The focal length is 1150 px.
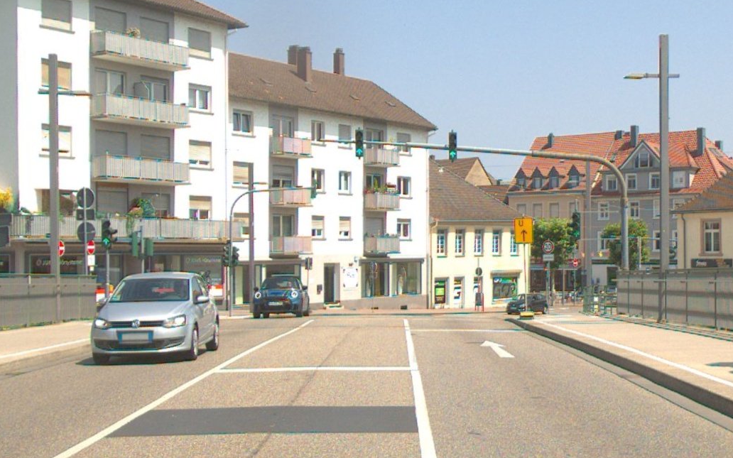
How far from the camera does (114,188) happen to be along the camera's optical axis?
5802 centimetres

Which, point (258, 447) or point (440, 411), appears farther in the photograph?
point (440, 411)

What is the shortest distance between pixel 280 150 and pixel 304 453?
5984cm

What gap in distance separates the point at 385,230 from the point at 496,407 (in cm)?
6616

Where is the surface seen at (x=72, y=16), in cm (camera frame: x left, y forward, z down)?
(1384, 5631, -956)

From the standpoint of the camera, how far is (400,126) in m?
80.1

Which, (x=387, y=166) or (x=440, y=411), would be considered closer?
(x=440, y=411)

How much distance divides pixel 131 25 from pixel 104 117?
542 centimetres

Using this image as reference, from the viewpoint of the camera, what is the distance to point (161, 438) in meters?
10.4

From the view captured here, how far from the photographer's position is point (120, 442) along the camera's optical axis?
33.6 ft

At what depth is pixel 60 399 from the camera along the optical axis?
13951 millimetres

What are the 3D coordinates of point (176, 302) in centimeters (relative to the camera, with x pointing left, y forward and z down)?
(323, 2005, 120)

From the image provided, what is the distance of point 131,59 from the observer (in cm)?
5762

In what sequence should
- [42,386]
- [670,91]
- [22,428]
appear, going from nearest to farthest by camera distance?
[22,428], [42,386], [670,91]

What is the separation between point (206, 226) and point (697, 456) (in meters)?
53.4

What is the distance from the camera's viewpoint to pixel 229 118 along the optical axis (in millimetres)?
64402

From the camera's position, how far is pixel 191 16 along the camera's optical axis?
6237cm

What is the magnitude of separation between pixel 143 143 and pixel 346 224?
61.2 feet

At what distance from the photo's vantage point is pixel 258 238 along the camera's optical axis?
68.1m

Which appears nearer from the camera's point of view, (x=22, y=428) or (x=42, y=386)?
(x=22, y=428)

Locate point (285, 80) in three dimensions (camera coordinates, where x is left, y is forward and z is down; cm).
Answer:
(515, 7492, -910)

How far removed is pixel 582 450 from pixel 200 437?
342 centimetres

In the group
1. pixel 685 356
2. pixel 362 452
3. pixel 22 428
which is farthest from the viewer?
pixel 685 356
